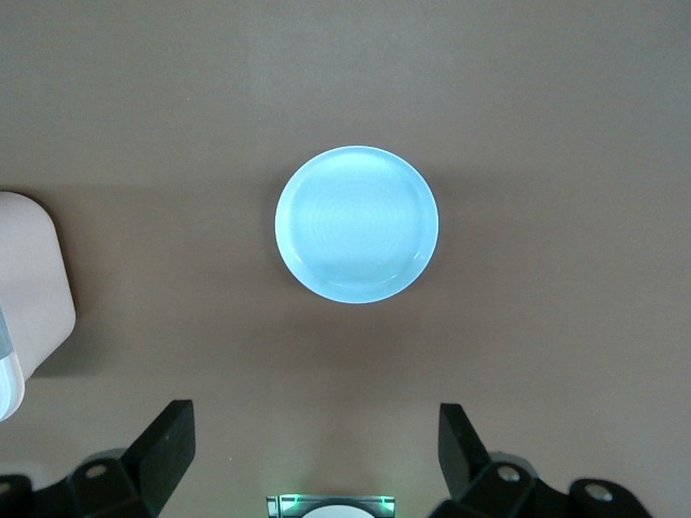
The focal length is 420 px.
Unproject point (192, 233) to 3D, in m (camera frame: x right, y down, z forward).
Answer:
(-0.185, -0.032, 0.496)

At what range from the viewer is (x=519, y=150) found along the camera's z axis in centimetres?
46.0

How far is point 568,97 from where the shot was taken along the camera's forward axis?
0.441 m

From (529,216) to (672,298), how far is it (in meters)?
0.222

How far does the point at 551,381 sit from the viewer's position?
0.564 metres

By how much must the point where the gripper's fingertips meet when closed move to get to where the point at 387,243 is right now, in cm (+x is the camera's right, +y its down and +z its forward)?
(5.6, -8.0, 33.0)

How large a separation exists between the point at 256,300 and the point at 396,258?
18.3cm

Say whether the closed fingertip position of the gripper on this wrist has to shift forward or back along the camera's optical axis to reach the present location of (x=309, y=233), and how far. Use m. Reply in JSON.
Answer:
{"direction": "forward", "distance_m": 0.326}

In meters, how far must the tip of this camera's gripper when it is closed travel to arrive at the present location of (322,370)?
0.406

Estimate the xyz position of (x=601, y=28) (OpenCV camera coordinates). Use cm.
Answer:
(25.6, -23.5, 41.8)

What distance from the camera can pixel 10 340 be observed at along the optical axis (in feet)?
1.259

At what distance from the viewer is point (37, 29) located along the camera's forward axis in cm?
42.2

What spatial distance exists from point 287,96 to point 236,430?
17.90 inches

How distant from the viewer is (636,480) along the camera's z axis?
24.63 inches

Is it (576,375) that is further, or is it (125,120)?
(576,375)

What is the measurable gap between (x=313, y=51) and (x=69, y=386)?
0.544 metres

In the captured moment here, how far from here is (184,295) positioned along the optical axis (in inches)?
20.60

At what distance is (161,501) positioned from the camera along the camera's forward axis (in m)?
0.121

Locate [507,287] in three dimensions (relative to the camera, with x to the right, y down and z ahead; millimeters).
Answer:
(198, 33, 516)

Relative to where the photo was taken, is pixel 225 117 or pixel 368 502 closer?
pixel 225 117

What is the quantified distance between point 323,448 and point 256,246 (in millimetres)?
318

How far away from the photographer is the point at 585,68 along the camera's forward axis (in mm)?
431

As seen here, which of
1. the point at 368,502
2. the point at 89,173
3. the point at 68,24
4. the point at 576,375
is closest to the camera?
the point at 68,24

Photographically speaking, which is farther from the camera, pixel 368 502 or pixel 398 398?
pixel 368 502

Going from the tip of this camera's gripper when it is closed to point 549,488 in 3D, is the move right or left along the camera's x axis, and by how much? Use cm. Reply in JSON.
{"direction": "right", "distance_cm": 6.2}

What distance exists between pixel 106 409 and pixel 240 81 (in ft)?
1.586

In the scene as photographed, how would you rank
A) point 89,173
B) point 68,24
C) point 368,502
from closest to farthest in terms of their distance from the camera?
point 68,24
point 89,173
point 368,502
